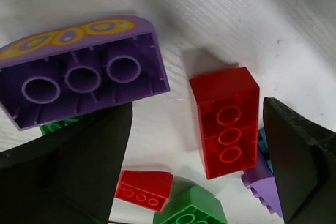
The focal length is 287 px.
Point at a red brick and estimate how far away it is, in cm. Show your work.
Pixel: (225, 122)
Edge pixels: (199, 127), (257, 117)
Size in the image = √((257 − 199)² + (127 − 117)²) = 59 px
True size ≈ 3.1 cm
Distance from the camera = focal length × true size / size in the image = 287 × 3.1 / 59 = 15.1 cm
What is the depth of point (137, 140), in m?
0.17
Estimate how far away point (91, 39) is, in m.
0.10
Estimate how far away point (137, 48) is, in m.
0.11
